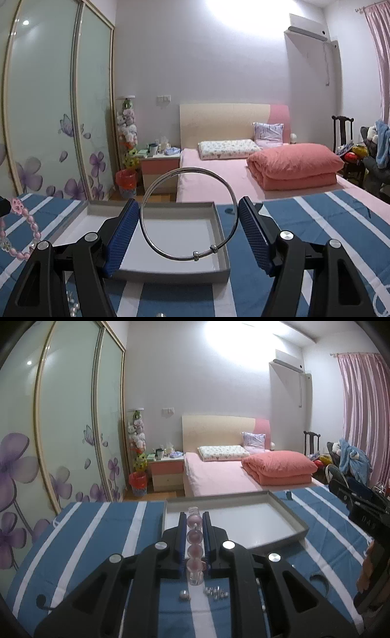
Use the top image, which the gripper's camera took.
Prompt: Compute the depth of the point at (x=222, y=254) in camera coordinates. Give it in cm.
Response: 26.7 cm.

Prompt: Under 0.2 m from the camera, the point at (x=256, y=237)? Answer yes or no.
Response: Yes.

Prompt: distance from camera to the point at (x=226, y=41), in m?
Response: 1.956 m.

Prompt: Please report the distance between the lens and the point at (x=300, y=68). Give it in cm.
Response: 205.2 cm.

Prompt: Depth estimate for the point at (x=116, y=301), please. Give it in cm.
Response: 17.5 cm.

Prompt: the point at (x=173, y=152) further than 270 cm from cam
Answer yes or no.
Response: No.

